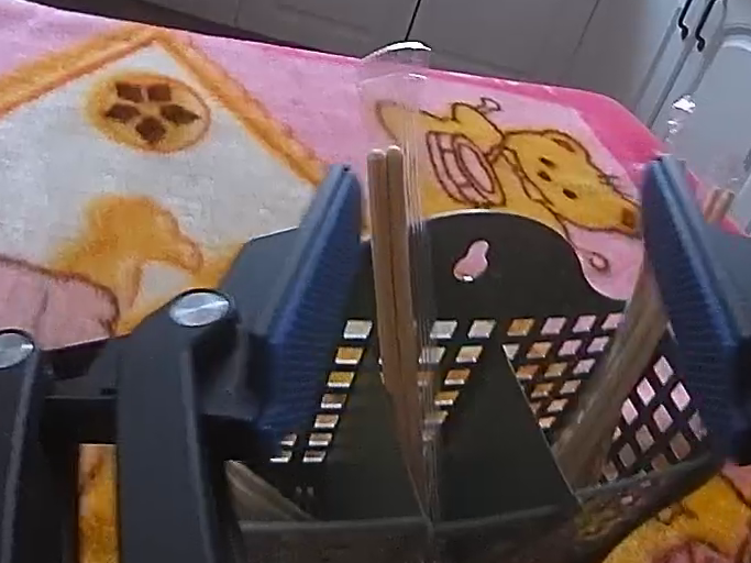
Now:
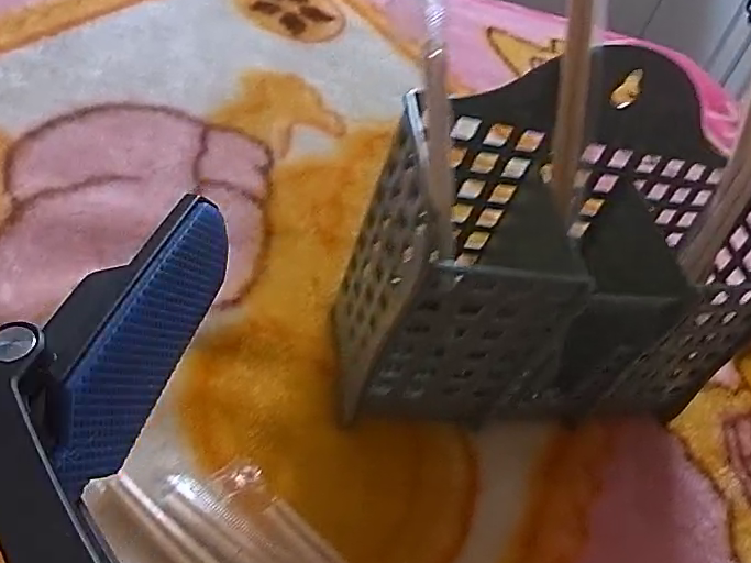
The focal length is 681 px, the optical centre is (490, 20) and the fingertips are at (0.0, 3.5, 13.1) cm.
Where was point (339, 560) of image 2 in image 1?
out of view
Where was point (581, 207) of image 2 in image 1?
[433, 399]
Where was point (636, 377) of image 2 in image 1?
[533, 551]
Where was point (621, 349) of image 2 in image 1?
[501, 545]
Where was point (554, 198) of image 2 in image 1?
[395, 401]
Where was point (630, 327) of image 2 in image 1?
[504, 532]
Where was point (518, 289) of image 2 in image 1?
[338, 536]
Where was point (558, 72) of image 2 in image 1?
[371, 269]
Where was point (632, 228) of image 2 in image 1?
[498, 415]
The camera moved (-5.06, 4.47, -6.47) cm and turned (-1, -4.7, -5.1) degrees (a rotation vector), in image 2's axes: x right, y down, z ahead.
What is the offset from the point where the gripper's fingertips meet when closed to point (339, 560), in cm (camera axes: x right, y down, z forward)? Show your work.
In image 1: out of view, so can't triangulate
Estimated depth ≈ 16.8 cm
Right of the camera ≈ -5.0 cm
Down from the camera ≈ 17.9 cm
From the fingertips = (right, down, depth) − fingertips = (-5.0, 17.9, 16.8) − (0.0, 3.5, 13.1) = (-5.0, 14.4, 3.7) cm
If I closed now, would that point be between the fingertips? no
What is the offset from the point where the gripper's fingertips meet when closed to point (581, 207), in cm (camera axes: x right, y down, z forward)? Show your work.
In image 1: (433, 399)
Lens distortion: too large to triangulate
Estimated depth ≈ 26.9 cm
Right of the camera ≈ 3.7 cm
Down from the camera ≈ 7.6 cm
From the fingertips = (right, down, depth) − fingertips = (3.7, 7.6, 26.9) − (0.0, 3.5, 13.1) = (3.7, 4.1, 13.8) cm
If I closed now, would that point be between the fingertips? no
